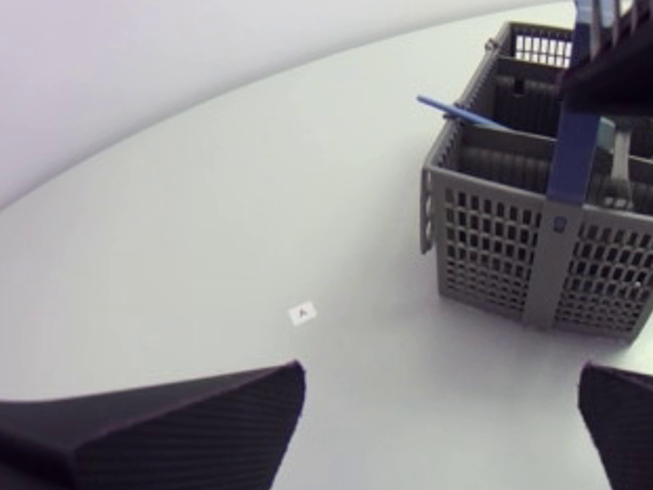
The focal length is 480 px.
Give an estimate of the distance between the spot at pixel (639, 448) and the spot at pixel (196, 141).
A. 75.0 cm
B. 52.9 cm
-> B
Say the depth of the spot at pixel (148, 93).
A. 57.1 cm
B. 86.2 cm
C. 25.1 cm
D. 37.8 cm
-> A
Tell which is farther away: the spot at pixel (412, 169) or the spot at pixel (196, 141).
A. the spot at pixel (196, 141)
B. the spot at pixel (412, 169)
-> A
